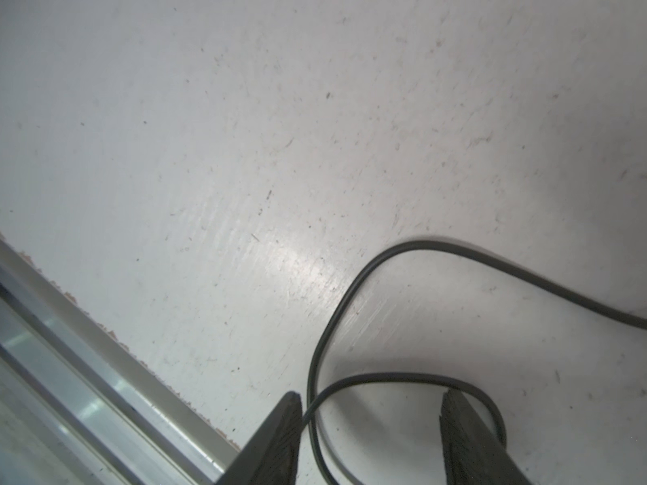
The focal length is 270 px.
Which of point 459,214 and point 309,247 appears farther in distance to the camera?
point 309,247

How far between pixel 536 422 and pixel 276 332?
0.099 meters

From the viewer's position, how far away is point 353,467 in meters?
0.106

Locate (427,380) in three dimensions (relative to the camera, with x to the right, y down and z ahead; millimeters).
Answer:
(37, 46, 91)

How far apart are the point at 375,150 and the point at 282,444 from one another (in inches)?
3.73

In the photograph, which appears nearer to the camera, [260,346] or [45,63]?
[260,346]

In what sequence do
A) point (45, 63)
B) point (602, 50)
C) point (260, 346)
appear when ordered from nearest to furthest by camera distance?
1. point (602, 50)
2. point (260, 346)
3. point (45, 63)

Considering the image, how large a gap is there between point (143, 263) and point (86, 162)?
2.20 inches

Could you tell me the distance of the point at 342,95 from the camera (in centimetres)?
10.5

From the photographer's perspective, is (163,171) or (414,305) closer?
(414,305)

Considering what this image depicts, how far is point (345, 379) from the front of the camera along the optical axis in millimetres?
103

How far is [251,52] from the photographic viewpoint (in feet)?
0.383

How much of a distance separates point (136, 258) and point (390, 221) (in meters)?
0.121

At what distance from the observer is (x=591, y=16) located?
7.4 centimetres

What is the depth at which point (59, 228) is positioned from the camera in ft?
0.522

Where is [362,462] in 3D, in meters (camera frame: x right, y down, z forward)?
(0.016, 0.083, 0.104)

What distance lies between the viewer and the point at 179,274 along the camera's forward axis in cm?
13.2

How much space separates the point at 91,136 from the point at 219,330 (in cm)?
10.9

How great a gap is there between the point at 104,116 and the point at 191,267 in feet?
0.266

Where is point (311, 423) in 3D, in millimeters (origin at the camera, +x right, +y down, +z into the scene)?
(-4, 70, 110)

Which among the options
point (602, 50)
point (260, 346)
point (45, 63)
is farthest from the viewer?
point (45, 63)

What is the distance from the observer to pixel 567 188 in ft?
0.252

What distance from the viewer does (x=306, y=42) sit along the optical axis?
0.108m
